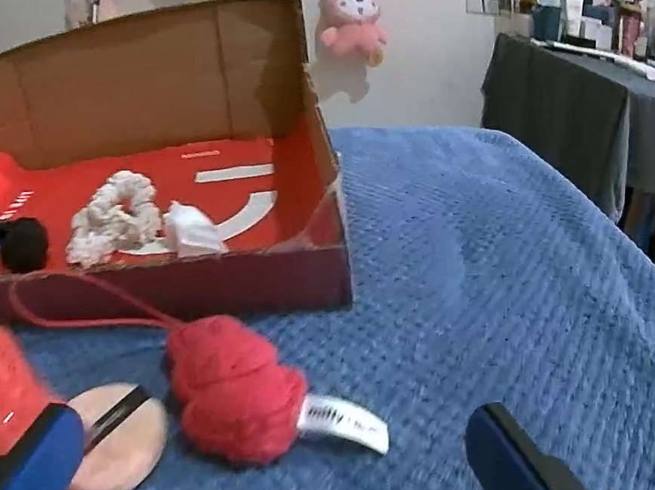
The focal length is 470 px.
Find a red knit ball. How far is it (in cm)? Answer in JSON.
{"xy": [244, 403], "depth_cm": 15.4}
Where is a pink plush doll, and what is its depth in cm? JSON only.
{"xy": [349, 7], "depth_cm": 105.1}
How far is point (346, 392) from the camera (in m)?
0.184
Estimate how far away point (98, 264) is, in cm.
26.8
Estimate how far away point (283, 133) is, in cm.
42.8
